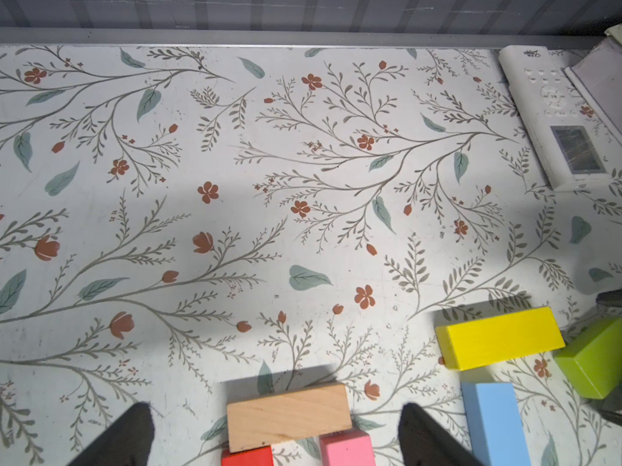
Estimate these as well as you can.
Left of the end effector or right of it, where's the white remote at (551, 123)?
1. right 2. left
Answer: 1.
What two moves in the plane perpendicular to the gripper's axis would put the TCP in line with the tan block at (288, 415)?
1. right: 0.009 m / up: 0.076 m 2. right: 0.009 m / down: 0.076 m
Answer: 2.
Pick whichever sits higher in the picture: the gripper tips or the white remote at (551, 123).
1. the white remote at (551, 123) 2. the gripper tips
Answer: 1.
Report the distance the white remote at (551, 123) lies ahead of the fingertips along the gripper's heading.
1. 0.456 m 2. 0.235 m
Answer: 2.
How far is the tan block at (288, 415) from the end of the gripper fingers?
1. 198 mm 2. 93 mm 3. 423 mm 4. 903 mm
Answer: 2.
